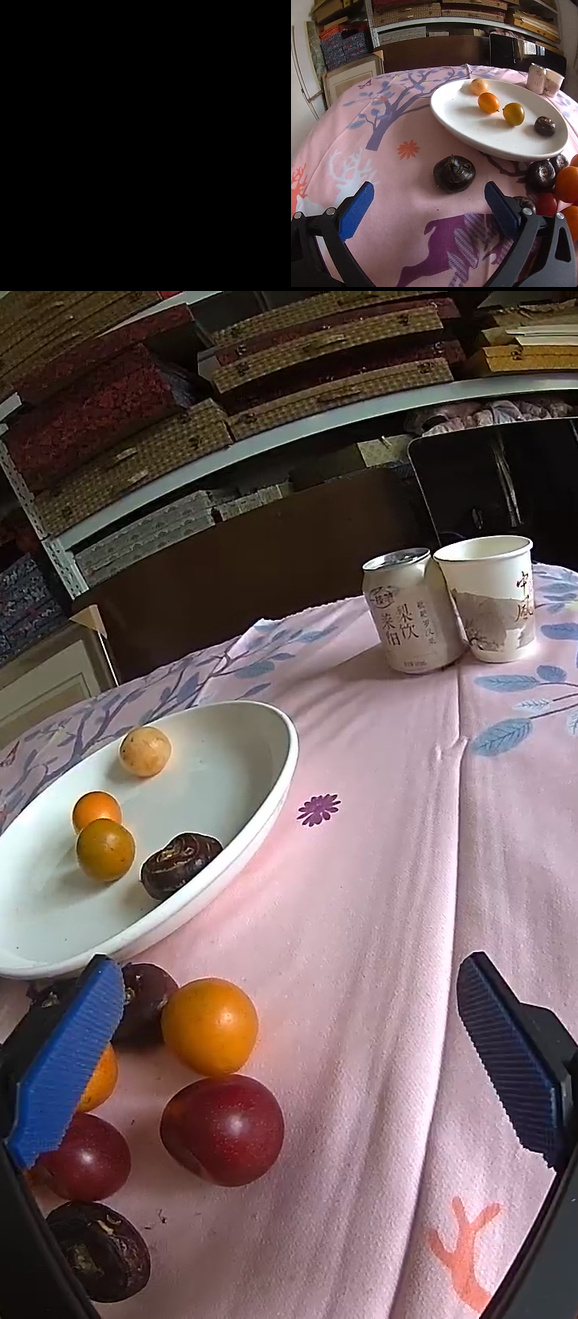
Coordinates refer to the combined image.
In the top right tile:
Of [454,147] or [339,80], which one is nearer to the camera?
[454,147]

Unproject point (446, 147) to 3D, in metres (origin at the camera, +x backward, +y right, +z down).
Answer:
(-0.186, 0.017, 0.005)

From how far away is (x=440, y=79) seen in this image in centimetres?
38.4

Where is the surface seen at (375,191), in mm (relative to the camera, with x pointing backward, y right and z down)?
(-144, -70, 57)

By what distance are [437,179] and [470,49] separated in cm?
111.8

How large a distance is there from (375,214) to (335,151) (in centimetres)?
14.2

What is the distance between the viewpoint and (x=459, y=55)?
907 millimetres

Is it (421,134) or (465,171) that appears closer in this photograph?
(465,171)

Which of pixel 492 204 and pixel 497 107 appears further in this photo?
pixel 497 107

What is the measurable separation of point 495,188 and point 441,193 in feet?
0.206

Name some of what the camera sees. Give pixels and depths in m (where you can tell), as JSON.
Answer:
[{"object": "white plate", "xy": [475, 130], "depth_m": 0.195}, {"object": "lone dark water chestnut", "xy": [454, 175]}]

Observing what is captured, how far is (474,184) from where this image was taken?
0.143 meters

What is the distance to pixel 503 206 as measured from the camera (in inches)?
3.01

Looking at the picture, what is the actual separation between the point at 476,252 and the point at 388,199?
10.9 cm

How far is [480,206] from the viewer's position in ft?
0.409

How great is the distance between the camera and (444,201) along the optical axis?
133 mm

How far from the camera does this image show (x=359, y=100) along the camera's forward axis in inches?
13.04

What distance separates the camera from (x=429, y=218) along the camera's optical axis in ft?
0.396
